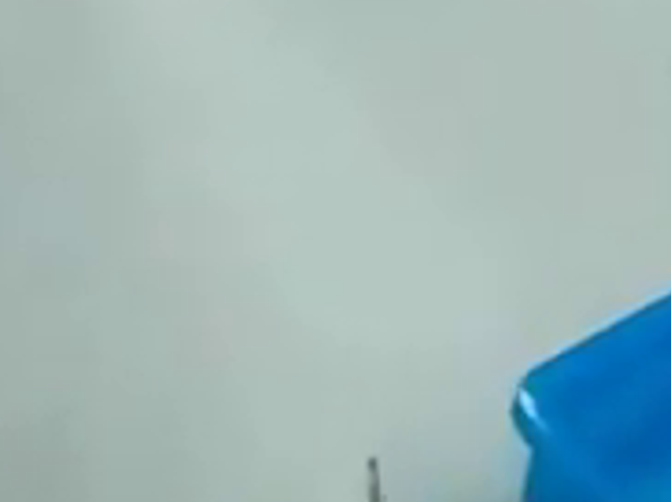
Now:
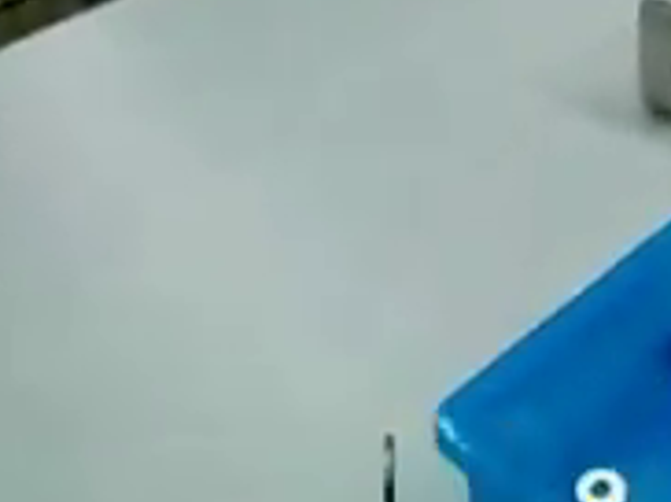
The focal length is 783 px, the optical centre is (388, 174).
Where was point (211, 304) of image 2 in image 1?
[284, 200]
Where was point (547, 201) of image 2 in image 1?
[655, 166]
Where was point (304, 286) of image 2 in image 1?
[386, 200]
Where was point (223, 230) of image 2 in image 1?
[309, 123]
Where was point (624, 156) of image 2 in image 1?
out of view
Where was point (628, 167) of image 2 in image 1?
out of view
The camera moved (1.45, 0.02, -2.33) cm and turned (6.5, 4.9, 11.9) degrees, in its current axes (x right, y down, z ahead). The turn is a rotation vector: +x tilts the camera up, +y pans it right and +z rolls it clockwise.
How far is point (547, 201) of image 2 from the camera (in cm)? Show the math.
Match in image 1: (655, 166)
Lens distortion: too large to triangulate
Depth ≈ 34.7 cm
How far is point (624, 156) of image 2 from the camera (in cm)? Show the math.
Match in image 1: out of view, so can't triangulate
Depth ≈ 36.9 cm
